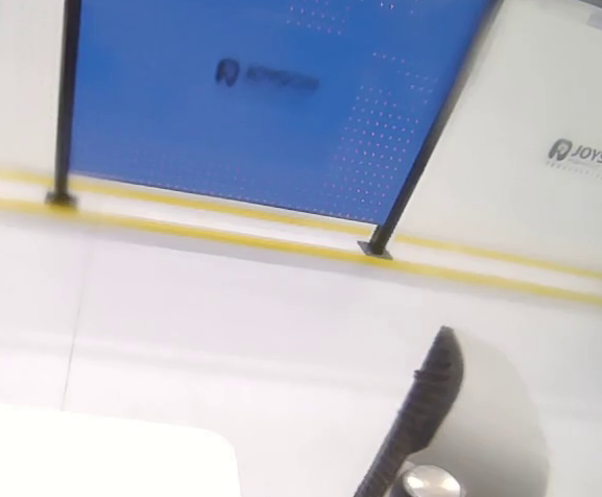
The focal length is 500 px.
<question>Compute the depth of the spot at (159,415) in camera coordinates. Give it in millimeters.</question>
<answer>1240</answer>
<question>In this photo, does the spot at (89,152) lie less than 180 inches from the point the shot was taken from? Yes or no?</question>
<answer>Yes</answer>
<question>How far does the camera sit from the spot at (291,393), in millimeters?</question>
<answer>1481</answer>
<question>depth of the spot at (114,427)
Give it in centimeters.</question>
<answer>43.3</answer>
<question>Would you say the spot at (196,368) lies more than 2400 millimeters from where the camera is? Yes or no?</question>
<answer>No</answer>
